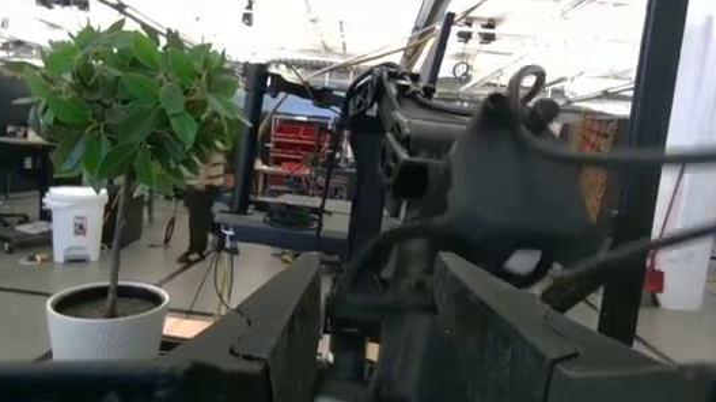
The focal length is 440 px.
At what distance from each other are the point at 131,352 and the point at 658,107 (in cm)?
71.5

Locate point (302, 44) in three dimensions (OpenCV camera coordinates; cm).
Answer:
(-57.3, -160.3, 444.3)

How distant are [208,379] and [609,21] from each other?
502.0 cm

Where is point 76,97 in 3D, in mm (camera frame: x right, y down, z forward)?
(-275, -102, 414)

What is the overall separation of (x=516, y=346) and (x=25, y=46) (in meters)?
6.14

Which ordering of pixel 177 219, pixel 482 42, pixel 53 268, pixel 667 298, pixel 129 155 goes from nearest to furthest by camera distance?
pixel 129 155 < pixel 53 268 < pixel 667 298 < pixel 482 42 < pixel 177 219

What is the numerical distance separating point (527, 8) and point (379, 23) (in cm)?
141.1

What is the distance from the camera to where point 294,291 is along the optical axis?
8.2cm

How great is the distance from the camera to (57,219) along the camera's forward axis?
352.9cm

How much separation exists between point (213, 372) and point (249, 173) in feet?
3.79

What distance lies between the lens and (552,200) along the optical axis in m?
0.21

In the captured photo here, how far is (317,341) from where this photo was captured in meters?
0.10

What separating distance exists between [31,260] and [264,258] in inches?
76.73

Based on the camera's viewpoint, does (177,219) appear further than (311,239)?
Yes

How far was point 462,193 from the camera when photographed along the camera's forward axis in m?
0.20

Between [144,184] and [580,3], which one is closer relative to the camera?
[144,184]

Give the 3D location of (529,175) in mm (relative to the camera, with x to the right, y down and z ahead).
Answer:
(81, -12, 212)

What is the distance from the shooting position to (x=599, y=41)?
13.863ft

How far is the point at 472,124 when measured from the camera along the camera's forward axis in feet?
0.72

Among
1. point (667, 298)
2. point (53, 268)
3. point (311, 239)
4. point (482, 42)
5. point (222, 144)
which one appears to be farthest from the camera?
point (482, 42)

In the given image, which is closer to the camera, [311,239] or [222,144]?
[222,144]

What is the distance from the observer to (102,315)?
0.51m

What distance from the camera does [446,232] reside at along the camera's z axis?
212mm
